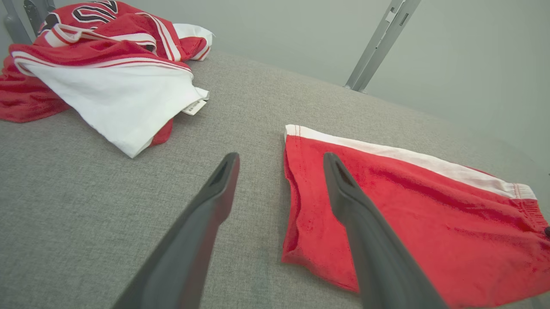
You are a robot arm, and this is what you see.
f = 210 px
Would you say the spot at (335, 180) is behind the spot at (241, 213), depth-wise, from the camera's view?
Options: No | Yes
No
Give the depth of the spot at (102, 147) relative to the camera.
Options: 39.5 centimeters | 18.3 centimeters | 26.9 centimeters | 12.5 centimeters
18.3 centimeters
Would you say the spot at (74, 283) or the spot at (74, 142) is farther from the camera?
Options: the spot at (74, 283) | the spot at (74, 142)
the spot at (74, 142)
